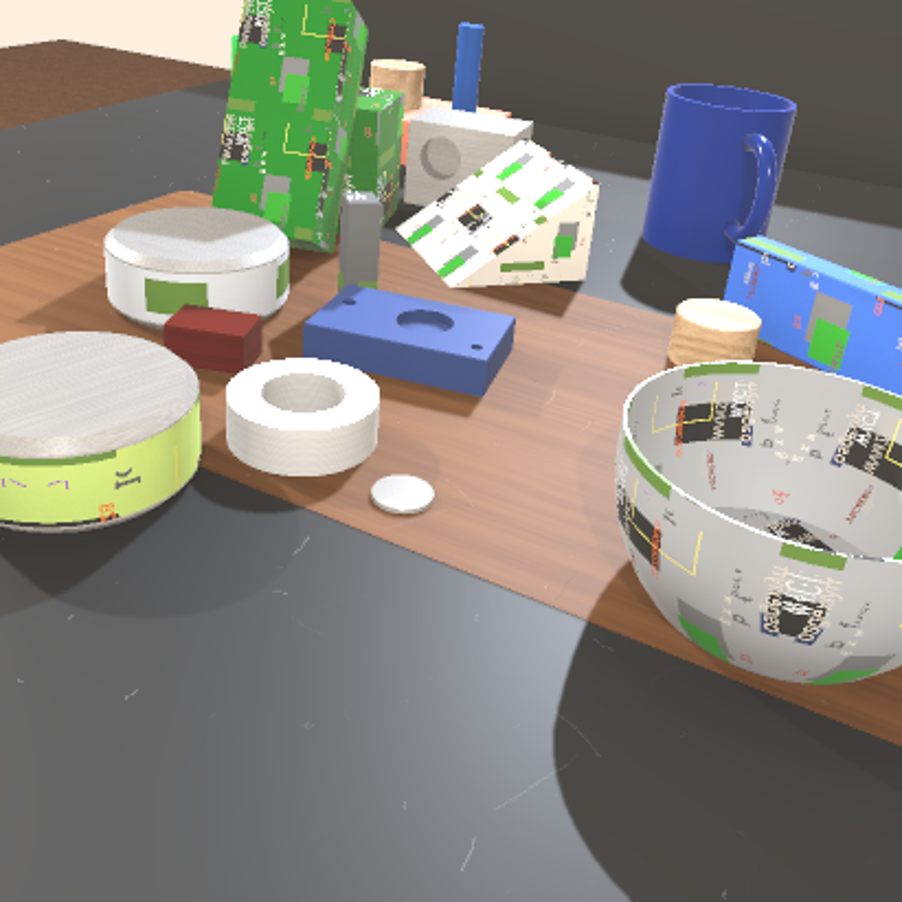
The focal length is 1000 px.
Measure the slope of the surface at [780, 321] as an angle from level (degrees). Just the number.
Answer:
90
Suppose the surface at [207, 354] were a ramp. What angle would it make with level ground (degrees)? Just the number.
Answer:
90
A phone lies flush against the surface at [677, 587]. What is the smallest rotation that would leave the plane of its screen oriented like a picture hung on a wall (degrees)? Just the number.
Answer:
16
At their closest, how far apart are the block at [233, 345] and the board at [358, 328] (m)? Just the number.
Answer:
0.018
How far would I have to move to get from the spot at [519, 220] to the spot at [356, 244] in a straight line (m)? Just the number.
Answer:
0.112
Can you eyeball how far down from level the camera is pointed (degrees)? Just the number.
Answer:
31
